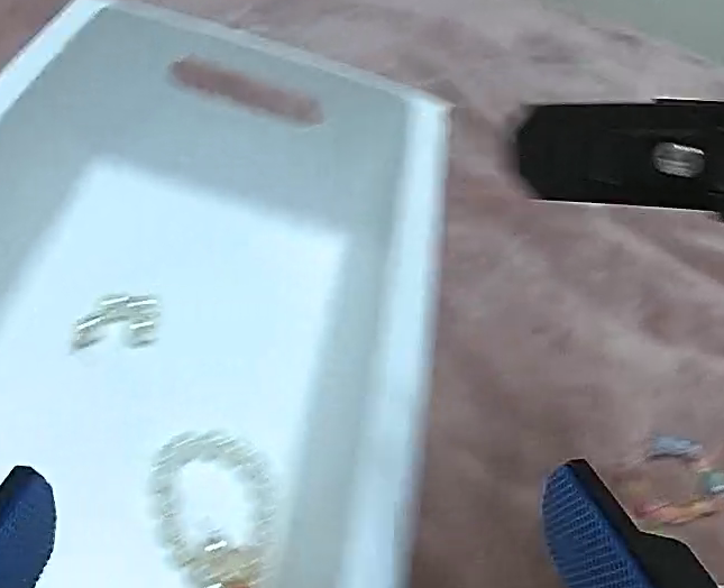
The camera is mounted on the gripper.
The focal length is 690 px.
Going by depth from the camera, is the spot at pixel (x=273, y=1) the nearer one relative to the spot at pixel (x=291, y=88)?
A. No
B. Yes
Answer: A
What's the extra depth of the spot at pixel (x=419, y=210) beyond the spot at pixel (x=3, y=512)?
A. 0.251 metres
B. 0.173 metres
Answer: B
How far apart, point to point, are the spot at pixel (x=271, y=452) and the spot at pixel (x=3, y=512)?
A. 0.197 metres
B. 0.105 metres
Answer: A
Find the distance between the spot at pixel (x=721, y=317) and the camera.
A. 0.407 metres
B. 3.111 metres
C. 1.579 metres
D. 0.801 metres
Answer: A
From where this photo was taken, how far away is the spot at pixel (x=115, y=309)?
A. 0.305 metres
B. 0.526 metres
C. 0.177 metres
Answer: A
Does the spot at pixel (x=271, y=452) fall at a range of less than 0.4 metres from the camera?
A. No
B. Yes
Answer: B
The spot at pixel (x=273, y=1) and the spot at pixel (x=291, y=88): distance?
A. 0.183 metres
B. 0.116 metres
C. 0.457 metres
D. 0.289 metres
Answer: D
